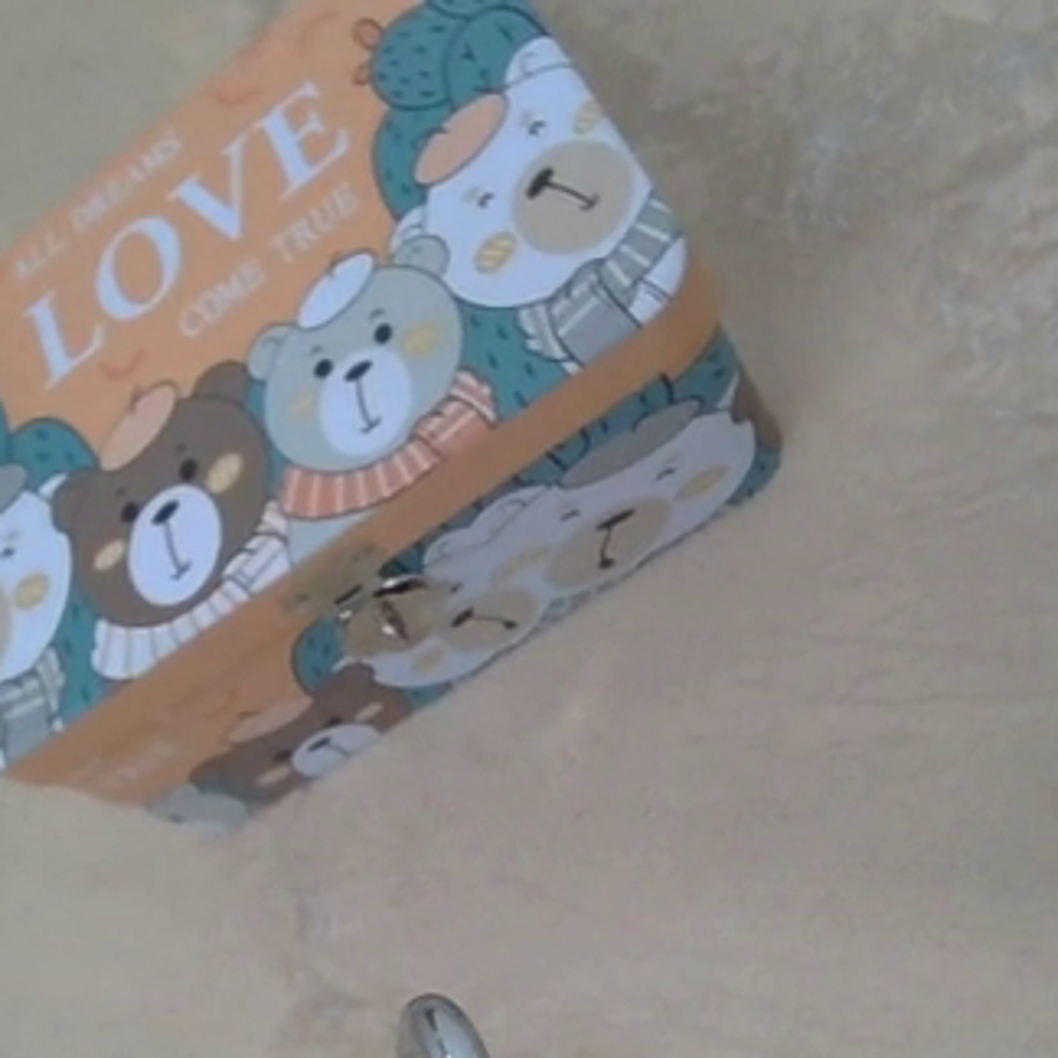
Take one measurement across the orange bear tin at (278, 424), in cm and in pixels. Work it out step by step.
Actual size ≈ 14.2 cm
Edges: (109, 168), (452, 688)
Size in the image = sqrt((452 - 109)^2 + (688 - 168)^2) = 623 px
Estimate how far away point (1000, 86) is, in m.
0.280
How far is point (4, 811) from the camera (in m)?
0.355
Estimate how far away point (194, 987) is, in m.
0.310
